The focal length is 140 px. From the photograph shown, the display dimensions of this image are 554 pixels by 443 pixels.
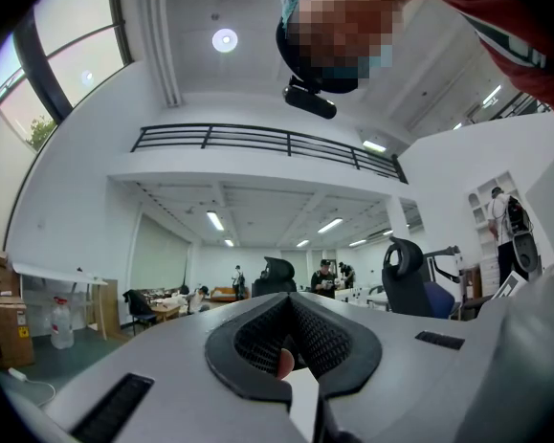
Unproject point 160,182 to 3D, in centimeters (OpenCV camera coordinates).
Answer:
(-214.7, -71.8, 222.8)

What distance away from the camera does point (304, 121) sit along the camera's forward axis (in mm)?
2946

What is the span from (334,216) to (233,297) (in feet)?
15.012

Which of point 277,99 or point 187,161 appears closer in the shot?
point 187,161

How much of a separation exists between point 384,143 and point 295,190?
4282mm

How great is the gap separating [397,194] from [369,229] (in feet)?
8.723

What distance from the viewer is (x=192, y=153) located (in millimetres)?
1839

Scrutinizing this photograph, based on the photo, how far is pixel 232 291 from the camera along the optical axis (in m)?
5.142

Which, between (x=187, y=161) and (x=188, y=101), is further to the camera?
(x=188, y=101)

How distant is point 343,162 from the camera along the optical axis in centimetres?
257.6

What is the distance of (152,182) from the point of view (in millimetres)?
2192

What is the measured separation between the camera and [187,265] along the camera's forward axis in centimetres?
490.2

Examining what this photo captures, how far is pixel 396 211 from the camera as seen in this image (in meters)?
2.308

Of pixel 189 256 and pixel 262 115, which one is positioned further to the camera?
pixel 189 256

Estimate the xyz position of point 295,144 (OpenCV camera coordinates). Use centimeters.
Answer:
(33.2, -144.4, 252.2)

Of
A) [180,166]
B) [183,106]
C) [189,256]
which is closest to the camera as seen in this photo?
[180,166]

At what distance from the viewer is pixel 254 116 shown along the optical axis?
106.72 inches

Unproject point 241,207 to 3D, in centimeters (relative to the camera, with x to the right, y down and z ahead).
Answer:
(-79.3, -32.2, 319.2)

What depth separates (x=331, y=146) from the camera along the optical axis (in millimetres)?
2678

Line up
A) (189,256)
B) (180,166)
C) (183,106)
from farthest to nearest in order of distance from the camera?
(189,256) → (183,106) → (180,166)

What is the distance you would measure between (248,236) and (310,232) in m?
2.247

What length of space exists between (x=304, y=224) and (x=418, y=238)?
4.455 meters

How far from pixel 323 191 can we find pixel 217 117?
2.660 meters
